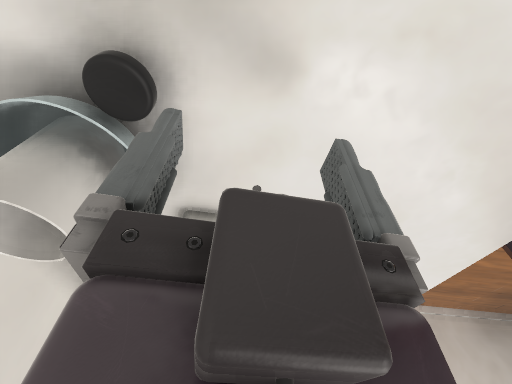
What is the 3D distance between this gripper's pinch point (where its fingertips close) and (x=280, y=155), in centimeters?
9.7

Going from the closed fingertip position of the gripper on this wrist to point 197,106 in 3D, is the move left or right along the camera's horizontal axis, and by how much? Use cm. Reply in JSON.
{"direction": "left", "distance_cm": 5.3}

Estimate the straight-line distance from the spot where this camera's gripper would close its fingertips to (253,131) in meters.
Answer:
0.079

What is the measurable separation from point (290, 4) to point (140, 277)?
187mm

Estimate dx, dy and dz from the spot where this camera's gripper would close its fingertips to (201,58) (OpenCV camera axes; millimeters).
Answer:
(-43, -72, 30)

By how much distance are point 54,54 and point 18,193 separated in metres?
0.116

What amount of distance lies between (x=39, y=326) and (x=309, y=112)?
0.492 metres

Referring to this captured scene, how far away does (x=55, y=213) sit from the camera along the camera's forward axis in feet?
0.507

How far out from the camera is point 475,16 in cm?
16.4

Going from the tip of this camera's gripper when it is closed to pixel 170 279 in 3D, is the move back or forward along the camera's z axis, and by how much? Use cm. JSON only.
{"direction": "back", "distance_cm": 9.3}

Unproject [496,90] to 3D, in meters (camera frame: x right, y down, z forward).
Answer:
(0.201, -0.085, 0.199)

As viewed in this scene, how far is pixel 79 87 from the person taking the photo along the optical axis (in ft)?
0.664

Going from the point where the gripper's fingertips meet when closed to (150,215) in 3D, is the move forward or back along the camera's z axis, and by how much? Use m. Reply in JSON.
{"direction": "back", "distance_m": 0.083}

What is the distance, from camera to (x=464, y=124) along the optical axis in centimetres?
22.1

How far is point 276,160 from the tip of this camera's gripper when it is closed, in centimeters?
10.1

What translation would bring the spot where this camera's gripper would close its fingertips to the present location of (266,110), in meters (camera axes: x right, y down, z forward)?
(0.008, -0.042, 0.059)

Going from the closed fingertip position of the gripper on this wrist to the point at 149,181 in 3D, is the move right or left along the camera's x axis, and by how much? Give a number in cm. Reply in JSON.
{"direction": "left", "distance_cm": 4.4}

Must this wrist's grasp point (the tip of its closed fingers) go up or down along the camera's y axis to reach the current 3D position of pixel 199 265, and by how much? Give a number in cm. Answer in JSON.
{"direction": "down", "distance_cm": 5.2}

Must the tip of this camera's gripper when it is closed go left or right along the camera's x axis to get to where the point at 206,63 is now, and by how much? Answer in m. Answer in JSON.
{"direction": "left", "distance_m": 0.040}

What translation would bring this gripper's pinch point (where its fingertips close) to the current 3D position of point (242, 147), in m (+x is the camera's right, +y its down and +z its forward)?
(-0.015, -0.014, 0.088)
